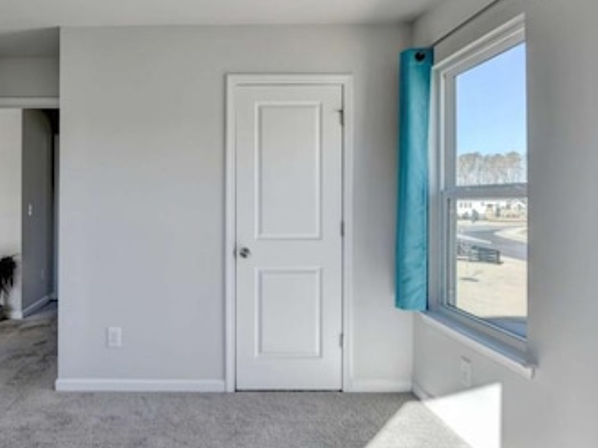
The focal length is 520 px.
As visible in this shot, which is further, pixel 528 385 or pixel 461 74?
pixel 461 74

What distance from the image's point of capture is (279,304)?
3337 millimetres

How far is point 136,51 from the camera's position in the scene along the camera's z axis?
3.11 meters

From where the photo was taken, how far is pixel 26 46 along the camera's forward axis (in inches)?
133

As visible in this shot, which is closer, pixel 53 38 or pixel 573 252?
pixel 573 252

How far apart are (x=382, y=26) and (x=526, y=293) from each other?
188cm

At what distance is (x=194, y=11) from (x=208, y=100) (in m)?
0.54

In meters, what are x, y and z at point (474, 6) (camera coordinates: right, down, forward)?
(0.83, -1.07, 2.67)

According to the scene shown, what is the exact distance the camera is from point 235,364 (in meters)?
3.29

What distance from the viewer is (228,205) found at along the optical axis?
3.23 m

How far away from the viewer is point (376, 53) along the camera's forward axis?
3.36m

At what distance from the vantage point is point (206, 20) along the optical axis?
3.10m

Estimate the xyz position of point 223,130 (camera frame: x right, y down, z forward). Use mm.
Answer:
(-493, -594, 3216)

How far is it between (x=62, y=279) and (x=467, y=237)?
2.39m

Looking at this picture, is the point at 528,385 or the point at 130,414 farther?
the point at 130,414

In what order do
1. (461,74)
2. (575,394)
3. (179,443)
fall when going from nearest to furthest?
(575,394), (179,443), (461,74)

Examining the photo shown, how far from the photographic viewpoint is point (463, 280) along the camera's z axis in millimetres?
3018

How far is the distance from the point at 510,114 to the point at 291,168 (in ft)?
4.21

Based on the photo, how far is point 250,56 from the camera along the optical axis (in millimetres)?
3228

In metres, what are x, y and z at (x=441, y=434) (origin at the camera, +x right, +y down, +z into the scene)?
(0.71, 1.08, 2.86)

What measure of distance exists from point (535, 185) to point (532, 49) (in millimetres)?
548

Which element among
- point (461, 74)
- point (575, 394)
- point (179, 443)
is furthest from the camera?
point (461, 74)

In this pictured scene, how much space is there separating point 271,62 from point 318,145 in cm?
61
